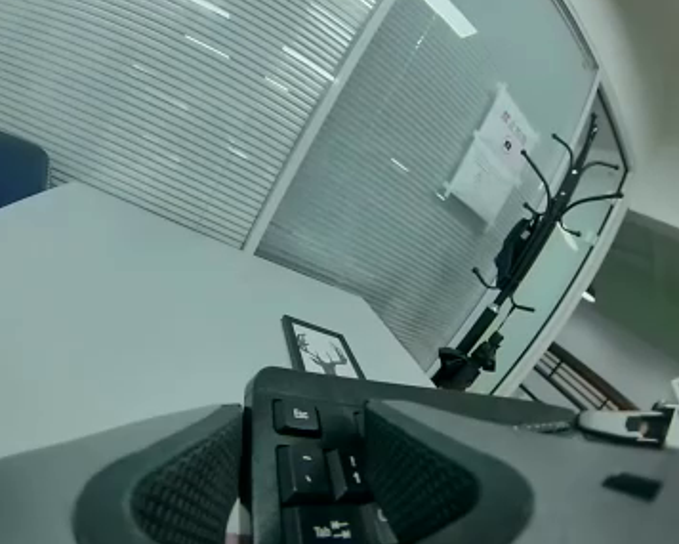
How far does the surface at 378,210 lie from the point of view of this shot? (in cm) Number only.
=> 94.7
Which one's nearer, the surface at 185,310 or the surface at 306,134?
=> surface at 185,310
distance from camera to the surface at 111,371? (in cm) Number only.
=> 24.2
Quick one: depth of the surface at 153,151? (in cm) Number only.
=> 62.0
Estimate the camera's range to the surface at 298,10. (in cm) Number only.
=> 59.4
